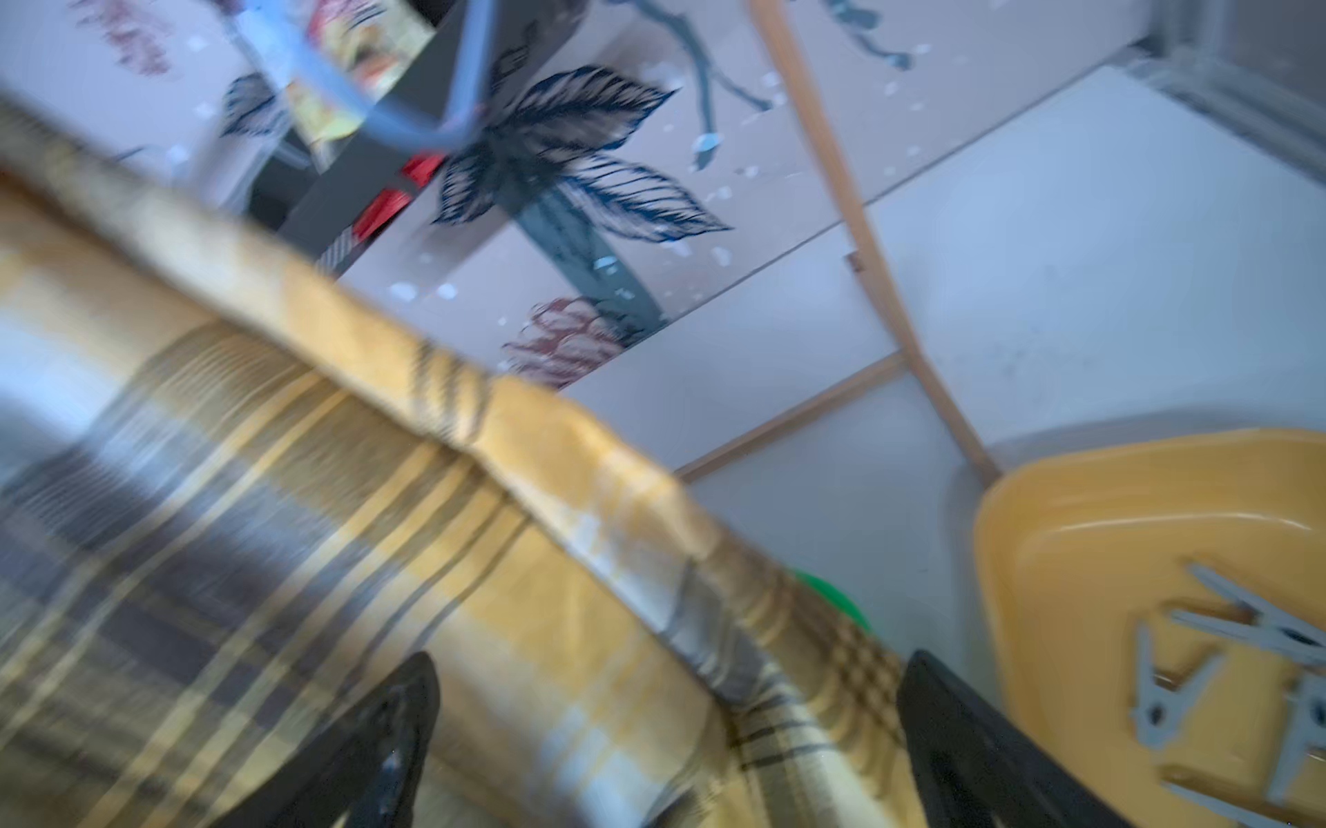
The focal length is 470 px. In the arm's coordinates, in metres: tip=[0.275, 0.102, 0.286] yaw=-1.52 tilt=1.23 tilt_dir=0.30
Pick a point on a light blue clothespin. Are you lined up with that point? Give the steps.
Light blue clothespin: pixel (1167, 702)
Where the gripper would land, going straight down: (936, 768)
Error right in the picture ≈ 0.113 m
Error up in the picture ≈ 0.020 m
Picture right, in the arm's axes = (cos(yaw), sin(yaw)) = (cos(-1.52), sin(-1.52)) = (0.051, -0.999)
Picture up, in the arm's axes = (-sin(yaw), cos(yaw)) = (0.999, 0.051)
Move = error right × picture right + error up × picture up = 0.113 × (0.051, -0.999) + 0.020 × (0.999, 0.051) = (0.026, -0.112) m
Target = tip + move = (0.275, 0.102) + (0.026, -0.112) = (0.301, -0.010) m
Distance to move = √(0.026² + (-0.112)²) = 0.115 m
Lined up (within 0.02 m)? 0.115 ≥ 0.02, so no
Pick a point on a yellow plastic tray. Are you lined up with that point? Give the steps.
Yellow plastic tray: pixel (1093, 527)
Where the gripper would land, going straight down: (936, 768)
Error right in the picture ≈ 0.124 m
Error up in the picture ≈ 0.106 m
Picture right, in the arm's axes = (cos(yaw), sin(yaw)) = (cos(-1.52), sin(-1.52)) = (0.051, -0.999)
Picture up, in the arm's axes = (-sin(yaw), cos(yaw)) = (0.999, 0.051)
Move = error right × picture right + error up × picture up = 0.124 × (0.051, -0.999) + 0.106 × (0.999, 0.051) = (0.112, -0.118) m
Target = tip + move = (0.275, 0.102) + (0.112, -0.118) = (0.387, -0.016) m
Distance to move = √(0.112² + (-0.118)²) = 0.163 m
Lined up (within 0.02 m)? 0.163 ≥ 0.02, so no
